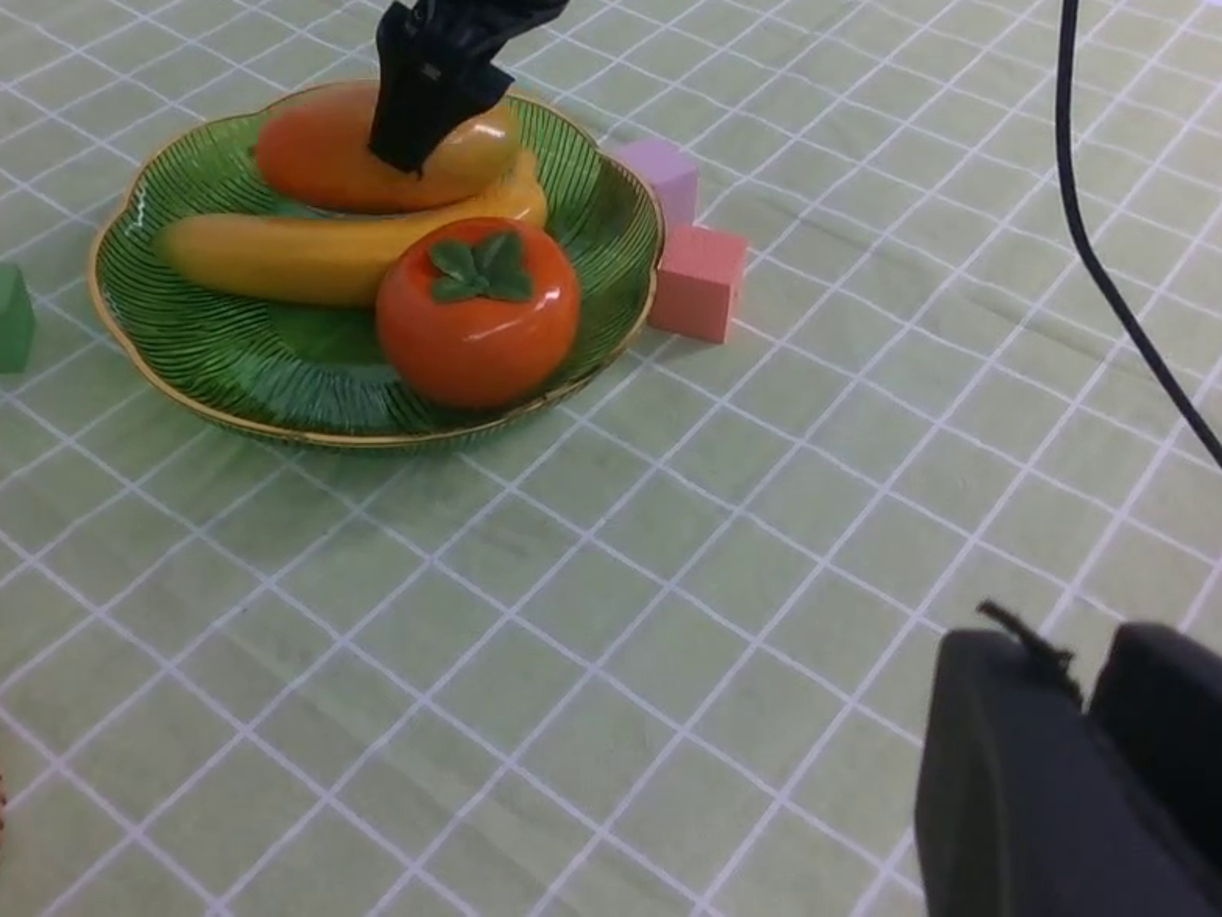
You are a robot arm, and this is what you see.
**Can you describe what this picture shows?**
A black gripper reaches into a green, gold-rimmed dish of artificial fruit on a tablecloth, with a few colored blocks nearby.

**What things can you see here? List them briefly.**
Toy fruit, green dish, colored blocks, black grippers, black cable, tablecloth

**width of the persimmon near (x=477, y=314) (centimetres)? Digits only.**
8.8

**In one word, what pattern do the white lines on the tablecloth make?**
Grid

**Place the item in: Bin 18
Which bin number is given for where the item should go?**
The item should go in bin 18.

